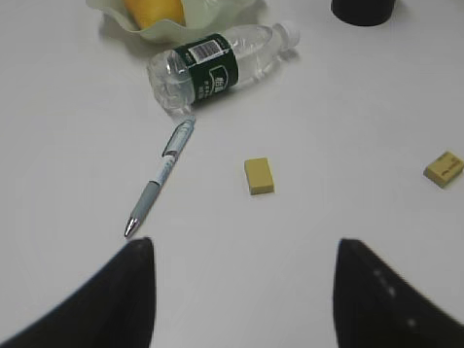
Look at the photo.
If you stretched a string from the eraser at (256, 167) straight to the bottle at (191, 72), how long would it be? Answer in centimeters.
11.4
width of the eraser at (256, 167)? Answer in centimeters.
2.1
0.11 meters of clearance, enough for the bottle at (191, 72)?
yes
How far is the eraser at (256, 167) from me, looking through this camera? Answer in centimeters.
43.4
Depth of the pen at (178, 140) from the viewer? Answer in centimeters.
46.4
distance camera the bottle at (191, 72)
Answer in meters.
0.464
